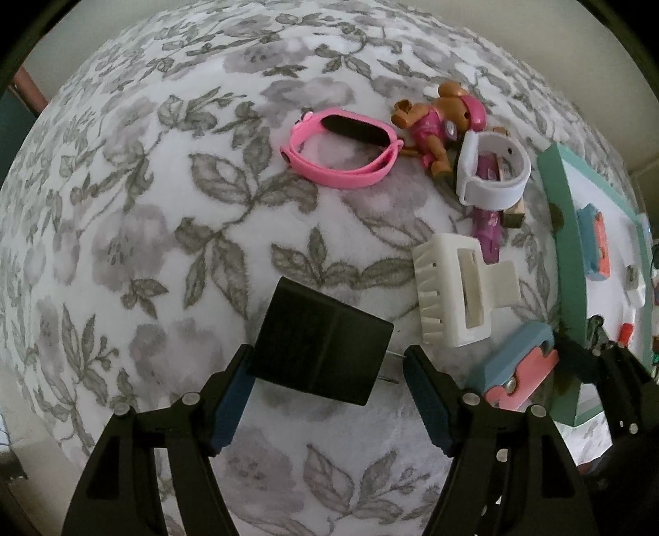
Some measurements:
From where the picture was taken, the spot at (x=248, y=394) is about 100 millimetres away.
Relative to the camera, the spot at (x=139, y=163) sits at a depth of 132 millimetres.
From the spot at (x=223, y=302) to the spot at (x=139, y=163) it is 130 millimetres.
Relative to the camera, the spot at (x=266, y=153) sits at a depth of 137 millimetres.
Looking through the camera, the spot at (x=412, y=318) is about 129 millimetres away.
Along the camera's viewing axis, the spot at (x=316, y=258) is 130 millimetres out.
